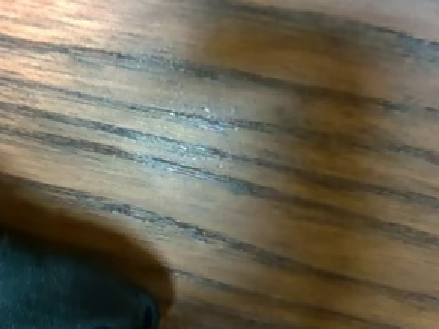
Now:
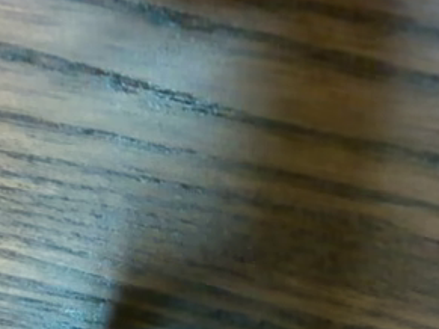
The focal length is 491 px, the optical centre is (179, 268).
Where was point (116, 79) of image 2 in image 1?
[198, 232]
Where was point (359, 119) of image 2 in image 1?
[406, 276]
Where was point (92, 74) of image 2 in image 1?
[178, 227]
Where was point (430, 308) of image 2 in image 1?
out of view
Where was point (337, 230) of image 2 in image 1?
out of view
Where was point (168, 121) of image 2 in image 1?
[240, 267]
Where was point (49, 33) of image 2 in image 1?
[144, 194]
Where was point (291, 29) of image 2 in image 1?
[351, 204]
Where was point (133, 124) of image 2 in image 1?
[209, 268]
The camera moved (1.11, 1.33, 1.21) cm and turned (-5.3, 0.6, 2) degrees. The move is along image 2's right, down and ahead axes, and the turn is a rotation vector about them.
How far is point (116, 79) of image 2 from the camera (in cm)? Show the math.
Match in image 1: (198, 232)
Lens distortion: small
Corrected for the turn = (198, 232) rotated by (5.3, -0.6, -2) degrees = (191, 185)
Disparity in y = 185 − 79 = 106 px
Pixels from centre = 185 − 268 = -83 px
Depth = (focal length × move down − pixels from centre × move ahead) ÷ disparity = (491 × 1.33 − (-83) × 1.21) ÷ 106 = (653.03 − (-100.43)) ÷ 106 = 753.46 ÷ 106 = 7.1 cm
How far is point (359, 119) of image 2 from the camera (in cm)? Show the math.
Match in image 1: (406, 276)
Lens distortion: small
Corrected for the turn = (406, 276) rotated by (5.3, -0.6, -2) degrees = (400, 223)
Disparity in y = 223 − 119 = 104 px
Pixels from centre = 223 − 268 = -45 px
Depth = (focal length × move down − pixels from centre × move ahead) ÷ disparity = (491 × 1.33 − (-45) × 1.21) ÷ 104 = (653.03 − (-54.45)) ÷ 104 = 707.48 ÷ 104 = 6.8 cm
